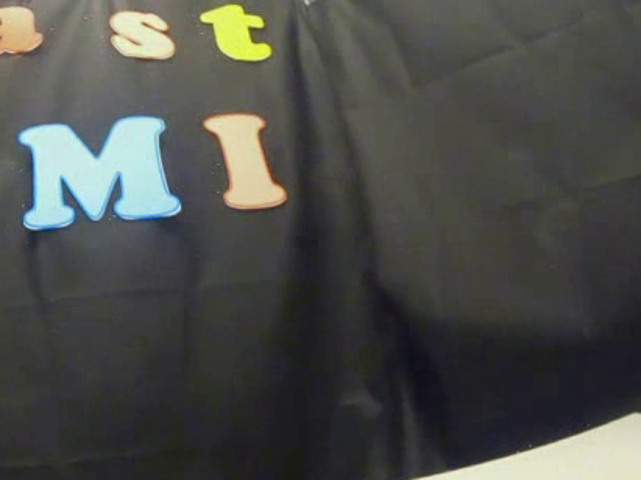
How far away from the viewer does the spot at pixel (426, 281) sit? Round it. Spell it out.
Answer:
one hundred twenty-one centimetres
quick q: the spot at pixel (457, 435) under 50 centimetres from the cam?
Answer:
no
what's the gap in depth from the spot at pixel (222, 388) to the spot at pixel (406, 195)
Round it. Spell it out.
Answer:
eighteen centimetres
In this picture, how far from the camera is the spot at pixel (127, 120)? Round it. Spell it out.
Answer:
one hundred eighteen centimetres
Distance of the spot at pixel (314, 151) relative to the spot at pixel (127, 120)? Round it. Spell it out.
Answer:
fifty centimetres
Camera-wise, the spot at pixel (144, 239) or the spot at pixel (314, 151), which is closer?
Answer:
the spot at pixel (144, 239)
